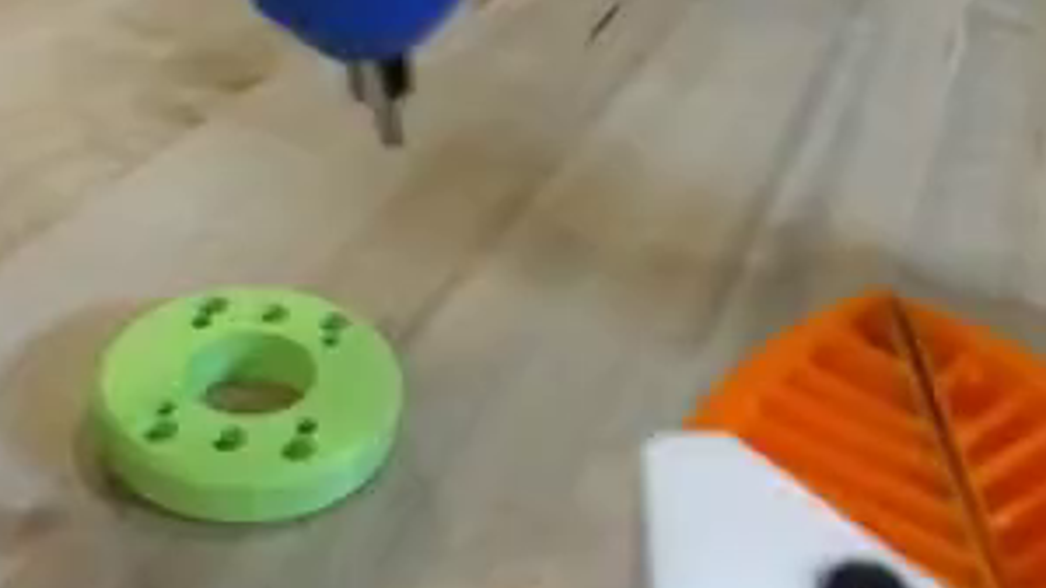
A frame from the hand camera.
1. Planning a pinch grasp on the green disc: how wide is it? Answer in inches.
3.4 inches
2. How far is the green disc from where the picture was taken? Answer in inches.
16.0 inches
